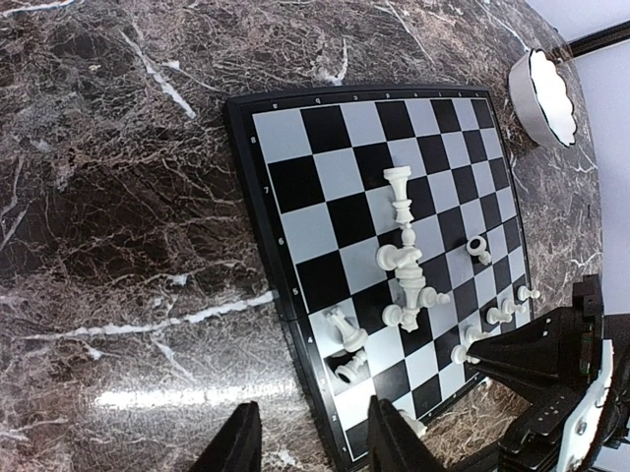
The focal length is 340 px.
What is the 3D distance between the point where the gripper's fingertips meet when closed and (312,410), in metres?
0.149

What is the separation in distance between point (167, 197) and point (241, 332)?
0.314 ft

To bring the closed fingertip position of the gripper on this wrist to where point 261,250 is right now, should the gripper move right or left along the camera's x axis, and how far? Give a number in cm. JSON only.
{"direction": "left", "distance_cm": 3.0}

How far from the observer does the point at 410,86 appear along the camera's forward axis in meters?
0.253

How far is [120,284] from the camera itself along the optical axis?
176 mm

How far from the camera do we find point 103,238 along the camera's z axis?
173mm

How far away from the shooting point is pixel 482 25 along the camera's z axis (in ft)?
1.132

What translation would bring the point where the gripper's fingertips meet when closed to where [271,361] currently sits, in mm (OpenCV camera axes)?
(-26, 28, 120)

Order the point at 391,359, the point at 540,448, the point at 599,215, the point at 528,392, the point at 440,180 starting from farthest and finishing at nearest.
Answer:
1. the point at 599,215
2. the point at 440,180
3. the point at 391,359
4. the point at 528,392
5. the point at 540,448

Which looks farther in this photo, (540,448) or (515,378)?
(515,378)

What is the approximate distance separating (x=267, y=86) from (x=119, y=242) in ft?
0.466

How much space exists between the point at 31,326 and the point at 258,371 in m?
0.148

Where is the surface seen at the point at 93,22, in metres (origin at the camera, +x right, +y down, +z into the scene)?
(-0.146, -0.147, 0.166)

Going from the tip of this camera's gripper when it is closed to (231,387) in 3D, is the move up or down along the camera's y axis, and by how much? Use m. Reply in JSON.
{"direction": "down", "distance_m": 0.044}

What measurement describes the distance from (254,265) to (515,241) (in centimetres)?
26.9

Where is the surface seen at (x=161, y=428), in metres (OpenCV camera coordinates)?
(-0.093, 0.122, 0.179)

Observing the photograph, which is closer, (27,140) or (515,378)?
(27,140)

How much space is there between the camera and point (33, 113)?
153mm

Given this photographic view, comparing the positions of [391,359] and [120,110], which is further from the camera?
[391,359]

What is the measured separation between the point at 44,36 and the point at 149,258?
17.3 cm

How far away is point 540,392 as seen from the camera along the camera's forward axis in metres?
0.166

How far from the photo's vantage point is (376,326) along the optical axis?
228 millimetres

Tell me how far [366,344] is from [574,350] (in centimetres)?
13.9

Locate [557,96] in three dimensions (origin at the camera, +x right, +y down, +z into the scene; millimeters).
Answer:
(371, -207, 373)

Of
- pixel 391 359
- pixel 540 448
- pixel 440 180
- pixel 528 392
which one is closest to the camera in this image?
pixel 540 448

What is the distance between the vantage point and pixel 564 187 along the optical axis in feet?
1.344

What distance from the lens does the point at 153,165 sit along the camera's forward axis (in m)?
0.187
